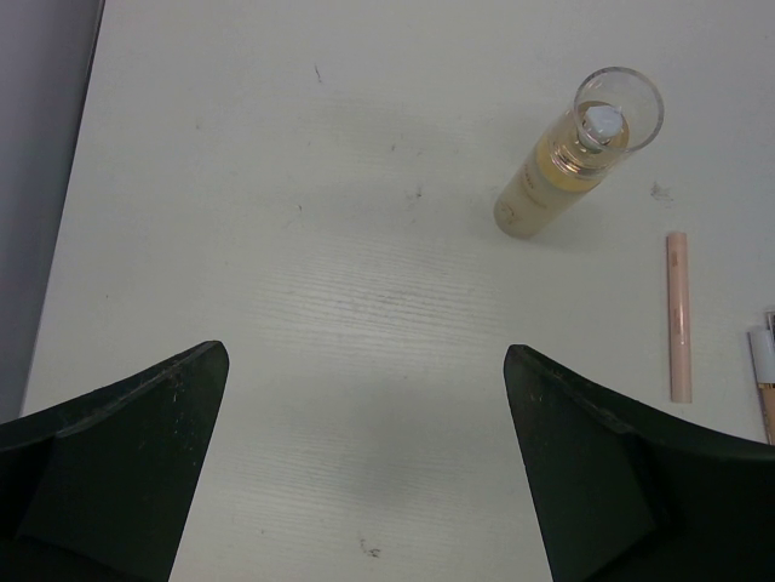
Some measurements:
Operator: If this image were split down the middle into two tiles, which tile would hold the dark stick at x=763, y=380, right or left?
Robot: right
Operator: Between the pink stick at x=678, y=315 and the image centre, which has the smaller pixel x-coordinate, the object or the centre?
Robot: the centre
